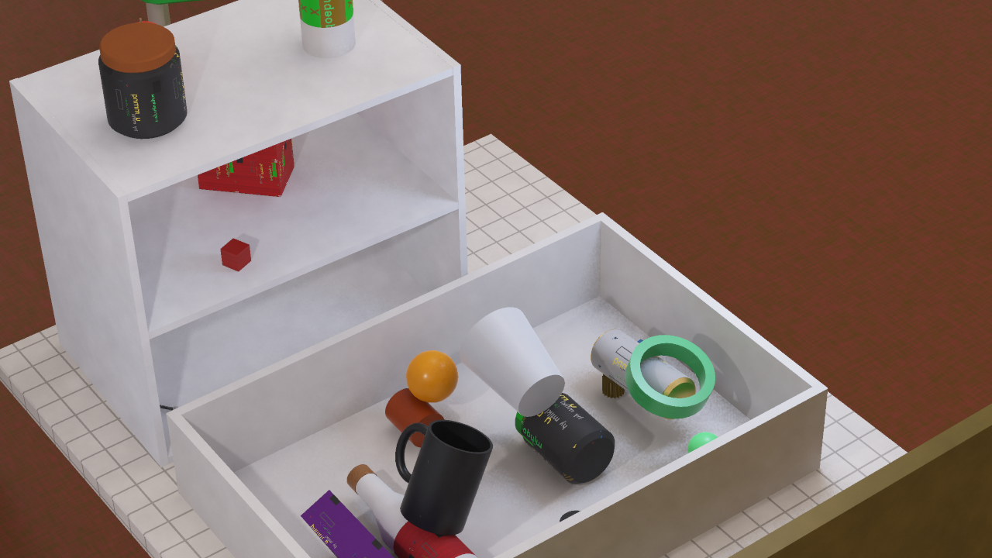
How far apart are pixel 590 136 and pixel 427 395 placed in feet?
5.74

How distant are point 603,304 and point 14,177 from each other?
175.2 centimetres

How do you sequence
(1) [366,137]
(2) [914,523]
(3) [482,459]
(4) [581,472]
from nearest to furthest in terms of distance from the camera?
(2) [914,523]
(3) [482,459]
(4) [581,472]
(1) [366,137]

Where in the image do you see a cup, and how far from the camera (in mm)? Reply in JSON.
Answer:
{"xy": [512, 361], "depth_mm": 2369}

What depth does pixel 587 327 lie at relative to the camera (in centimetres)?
262.2

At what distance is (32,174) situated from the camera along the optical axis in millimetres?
2444

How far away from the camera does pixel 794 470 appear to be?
7.871 feet

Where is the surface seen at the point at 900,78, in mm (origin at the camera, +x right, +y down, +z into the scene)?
(797, -395, 4250)

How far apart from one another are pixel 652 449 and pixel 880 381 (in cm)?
119.3

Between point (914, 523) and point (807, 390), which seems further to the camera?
point (807, 390)

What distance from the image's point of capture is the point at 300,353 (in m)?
2.42

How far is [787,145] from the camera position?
4.08 metres

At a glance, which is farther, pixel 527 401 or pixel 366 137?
pixel 366 137

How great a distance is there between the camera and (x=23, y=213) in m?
3.96

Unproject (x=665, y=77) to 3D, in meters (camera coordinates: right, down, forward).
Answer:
(0.335, -0.400, 4.271)

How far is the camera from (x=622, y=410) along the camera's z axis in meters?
2.50

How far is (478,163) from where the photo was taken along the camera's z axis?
2898mm

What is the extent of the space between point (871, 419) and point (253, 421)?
54.57 inches
